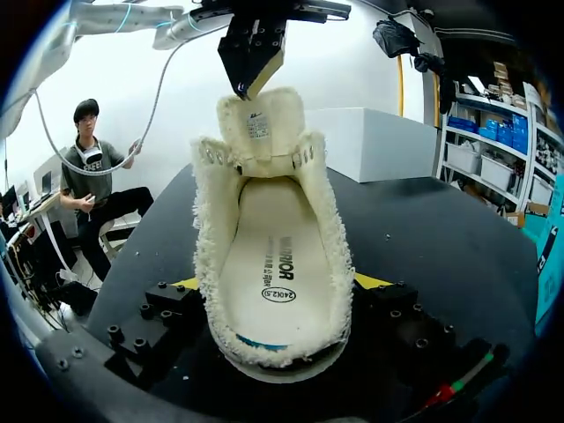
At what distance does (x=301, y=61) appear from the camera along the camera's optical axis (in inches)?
47.11

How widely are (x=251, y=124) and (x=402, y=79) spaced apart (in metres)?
1.556

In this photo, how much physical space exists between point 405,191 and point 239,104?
31.4cm

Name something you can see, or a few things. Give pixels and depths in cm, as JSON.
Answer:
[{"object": "opened shoe", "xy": [273, 264], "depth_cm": 11.7}, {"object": "tongue", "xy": [261, 132], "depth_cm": 16.6}]

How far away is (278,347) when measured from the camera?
0.205 feet

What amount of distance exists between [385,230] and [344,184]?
15.1 cm

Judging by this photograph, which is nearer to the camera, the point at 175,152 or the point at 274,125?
the point at 274,125

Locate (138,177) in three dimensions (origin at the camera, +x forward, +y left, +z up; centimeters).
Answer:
(129.1, 131.7, 29.3)

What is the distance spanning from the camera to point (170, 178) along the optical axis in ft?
4.544

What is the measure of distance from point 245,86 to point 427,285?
20.3cm

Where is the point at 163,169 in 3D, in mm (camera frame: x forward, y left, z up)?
(1334, 1038, 347)

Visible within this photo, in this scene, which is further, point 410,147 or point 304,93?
point 304,93

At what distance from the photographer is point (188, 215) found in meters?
0.228

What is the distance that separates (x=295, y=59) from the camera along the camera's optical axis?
1.181 m

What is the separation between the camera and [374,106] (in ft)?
4.840

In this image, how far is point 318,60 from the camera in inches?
47.67

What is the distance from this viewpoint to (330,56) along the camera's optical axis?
1.205m

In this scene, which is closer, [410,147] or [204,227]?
[204,227]
